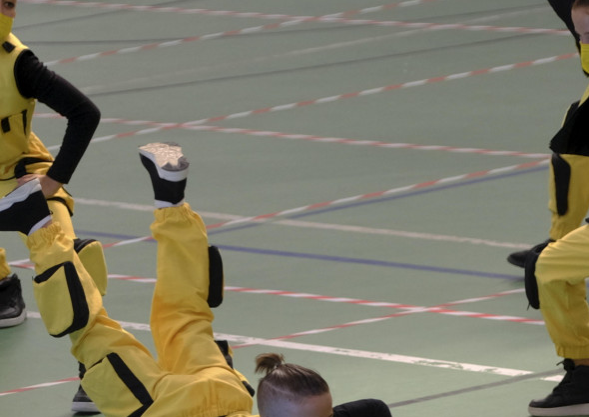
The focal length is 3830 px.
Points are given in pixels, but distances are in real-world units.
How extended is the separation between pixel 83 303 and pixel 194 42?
17.2 metres

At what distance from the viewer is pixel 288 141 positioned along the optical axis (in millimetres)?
24590

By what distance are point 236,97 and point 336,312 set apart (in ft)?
32.2

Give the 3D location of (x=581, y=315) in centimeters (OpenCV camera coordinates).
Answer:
(110, 41, 1468)

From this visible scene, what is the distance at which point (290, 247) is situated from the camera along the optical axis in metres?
20.0

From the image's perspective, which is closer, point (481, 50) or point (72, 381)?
point (72, 381)

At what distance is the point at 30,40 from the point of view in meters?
31.4

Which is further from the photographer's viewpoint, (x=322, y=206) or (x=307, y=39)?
(x=307, y=39)

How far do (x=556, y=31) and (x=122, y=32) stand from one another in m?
4.08

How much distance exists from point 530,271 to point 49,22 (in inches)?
721

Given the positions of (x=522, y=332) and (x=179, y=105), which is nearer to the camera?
(x=522, y=332)

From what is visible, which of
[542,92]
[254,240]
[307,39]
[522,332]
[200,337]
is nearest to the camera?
[200,337]

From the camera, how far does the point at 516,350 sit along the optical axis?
640 inches

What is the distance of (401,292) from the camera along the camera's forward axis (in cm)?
1815

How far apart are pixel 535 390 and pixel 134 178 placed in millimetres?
8572

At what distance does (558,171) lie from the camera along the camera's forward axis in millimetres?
16794

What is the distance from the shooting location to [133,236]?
20.8 m

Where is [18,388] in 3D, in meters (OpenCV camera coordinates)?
(-1.17, 0.76, 16.19)

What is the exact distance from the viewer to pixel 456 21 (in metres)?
31.0

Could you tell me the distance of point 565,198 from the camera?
16871 mm

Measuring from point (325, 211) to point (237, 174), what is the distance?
6.62 feet

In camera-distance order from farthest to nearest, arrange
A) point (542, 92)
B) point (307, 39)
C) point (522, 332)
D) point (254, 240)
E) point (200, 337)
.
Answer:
point (307, 39), point (542, 92), point (254, 240), point (522, 332), point (200, 337)

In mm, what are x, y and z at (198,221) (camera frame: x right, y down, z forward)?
(-359, 48, 14284)
